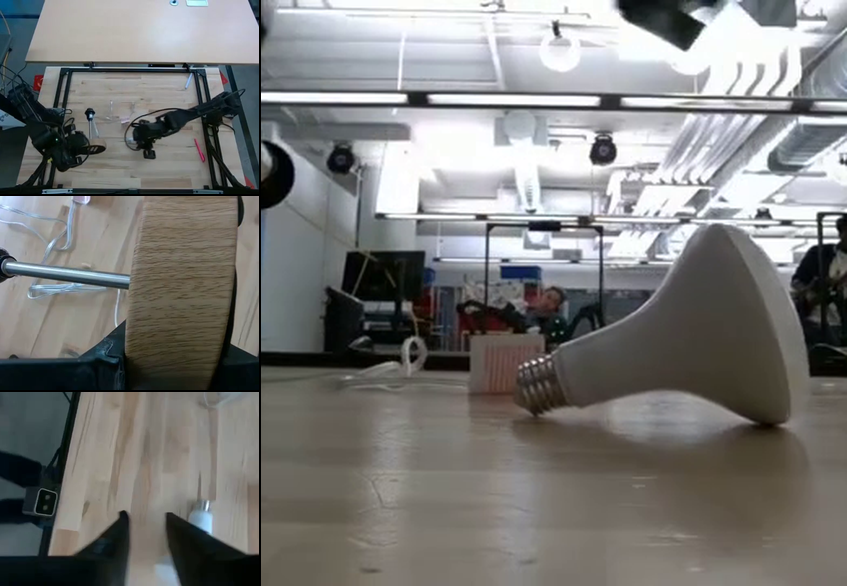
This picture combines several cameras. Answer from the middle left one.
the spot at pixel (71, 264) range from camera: 32.5 centimetres
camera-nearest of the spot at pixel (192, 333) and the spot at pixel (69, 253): The spot at pixel (192, 333)
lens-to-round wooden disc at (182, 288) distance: 6.3 centimetres
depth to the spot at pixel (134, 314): 6.6 centimetres
